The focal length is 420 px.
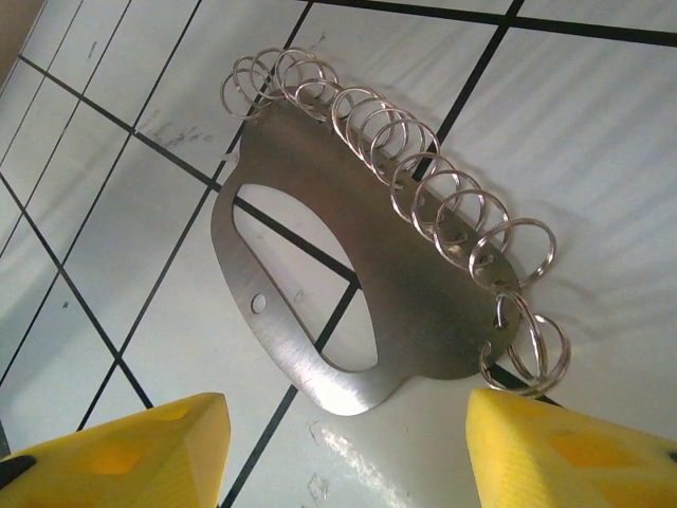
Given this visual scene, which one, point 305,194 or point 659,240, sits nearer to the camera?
point 659,240

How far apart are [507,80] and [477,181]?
3.5 centimetres

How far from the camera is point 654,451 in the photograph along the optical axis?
63mm

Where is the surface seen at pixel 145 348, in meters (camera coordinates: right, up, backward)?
(-0.092, -0.043, -0.199)

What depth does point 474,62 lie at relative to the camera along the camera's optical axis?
0.141 metres

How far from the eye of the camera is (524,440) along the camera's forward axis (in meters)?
0.067

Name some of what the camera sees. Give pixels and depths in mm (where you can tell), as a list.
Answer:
- keyring (444, 307)
- white tiled floor (592, 138): 115 mm

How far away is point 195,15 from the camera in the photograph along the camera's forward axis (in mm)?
254

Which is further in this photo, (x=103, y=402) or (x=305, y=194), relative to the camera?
(x=103, y=402)

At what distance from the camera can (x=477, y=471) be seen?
0.087 metres

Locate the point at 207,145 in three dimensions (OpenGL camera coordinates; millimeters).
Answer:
(-67, 58, -213)

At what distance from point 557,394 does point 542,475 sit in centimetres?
5.1

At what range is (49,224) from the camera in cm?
29.3

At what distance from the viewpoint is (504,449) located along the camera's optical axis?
0.241 ft

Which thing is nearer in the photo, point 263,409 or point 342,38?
point 263,409

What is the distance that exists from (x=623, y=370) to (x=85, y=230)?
0.284 m

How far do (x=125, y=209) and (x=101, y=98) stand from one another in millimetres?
114

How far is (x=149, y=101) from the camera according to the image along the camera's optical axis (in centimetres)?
25.8
